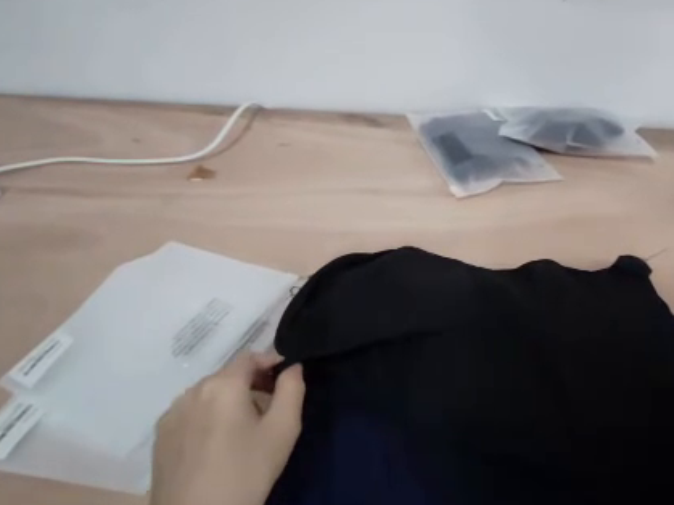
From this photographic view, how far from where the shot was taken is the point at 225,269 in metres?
0.491

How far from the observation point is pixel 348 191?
56.2 centimetres

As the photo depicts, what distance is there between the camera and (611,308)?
0.401 metres

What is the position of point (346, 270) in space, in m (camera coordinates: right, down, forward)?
(0.011, 0.018, 0.464)

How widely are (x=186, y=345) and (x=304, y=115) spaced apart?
0.411 meters

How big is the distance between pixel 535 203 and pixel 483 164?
0.269ft

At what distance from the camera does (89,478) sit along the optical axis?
1.385 ft

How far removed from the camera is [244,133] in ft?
2.177

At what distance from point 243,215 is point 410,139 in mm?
232

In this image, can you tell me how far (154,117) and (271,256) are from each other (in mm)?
366

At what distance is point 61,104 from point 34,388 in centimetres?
51.6

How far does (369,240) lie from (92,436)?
0.273 meters

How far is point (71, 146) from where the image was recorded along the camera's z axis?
671mm

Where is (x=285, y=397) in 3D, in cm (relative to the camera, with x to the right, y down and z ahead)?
(-2.7, 11.4, 35.3)

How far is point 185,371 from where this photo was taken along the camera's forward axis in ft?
1.465

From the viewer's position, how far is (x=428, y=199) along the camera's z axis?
53.5cm

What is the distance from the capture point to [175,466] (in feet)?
1.033

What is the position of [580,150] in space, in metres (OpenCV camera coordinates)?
(0.279, -0.153, 0.537)
